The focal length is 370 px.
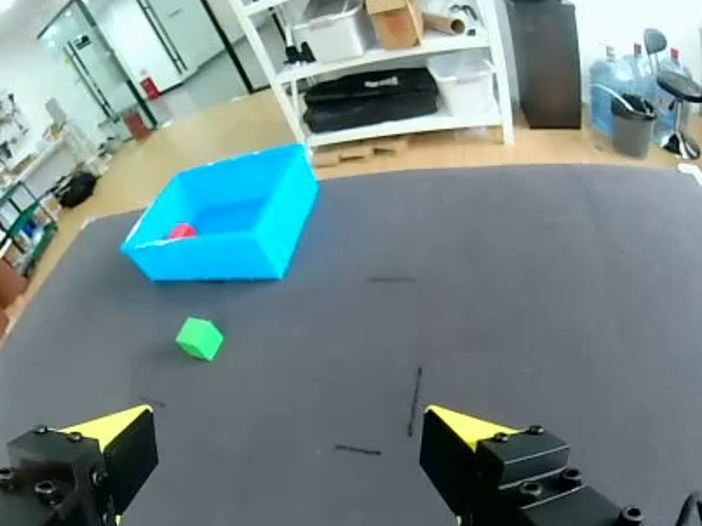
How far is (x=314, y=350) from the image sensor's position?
32.1cm

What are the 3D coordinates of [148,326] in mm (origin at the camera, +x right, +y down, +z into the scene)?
(-251, 78, 407)

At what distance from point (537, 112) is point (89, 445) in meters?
2.06

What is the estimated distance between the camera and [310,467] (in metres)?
0.25

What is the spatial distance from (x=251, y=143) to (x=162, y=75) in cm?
210.4

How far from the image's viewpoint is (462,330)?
0.967 ft

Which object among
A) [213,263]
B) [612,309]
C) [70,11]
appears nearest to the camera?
[612,309]

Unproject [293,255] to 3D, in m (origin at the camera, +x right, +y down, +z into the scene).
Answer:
(-0.065, -0.009, 0.417)

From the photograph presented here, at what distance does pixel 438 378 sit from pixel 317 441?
0.10 m

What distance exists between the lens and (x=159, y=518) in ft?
0.76

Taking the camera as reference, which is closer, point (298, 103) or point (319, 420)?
point (319, 420)

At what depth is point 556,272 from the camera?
303 mm

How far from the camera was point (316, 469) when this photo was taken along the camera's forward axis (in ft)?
0.80

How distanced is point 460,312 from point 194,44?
13.376ft

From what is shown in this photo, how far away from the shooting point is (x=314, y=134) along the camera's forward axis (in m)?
1.97

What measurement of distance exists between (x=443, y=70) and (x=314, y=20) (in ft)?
2.20

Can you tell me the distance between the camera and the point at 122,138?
12.747ft

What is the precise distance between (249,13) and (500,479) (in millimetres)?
1868

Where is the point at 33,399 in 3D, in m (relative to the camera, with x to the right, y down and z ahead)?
(-0.460, 0.198, 0.364)

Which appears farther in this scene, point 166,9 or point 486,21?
point 166,9

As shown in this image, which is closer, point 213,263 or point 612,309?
point 612,309

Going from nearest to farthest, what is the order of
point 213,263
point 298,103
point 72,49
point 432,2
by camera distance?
point 213,263 → point 432,2 → point 298,103 → point 72,49

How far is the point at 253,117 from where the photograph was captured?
2.89 m
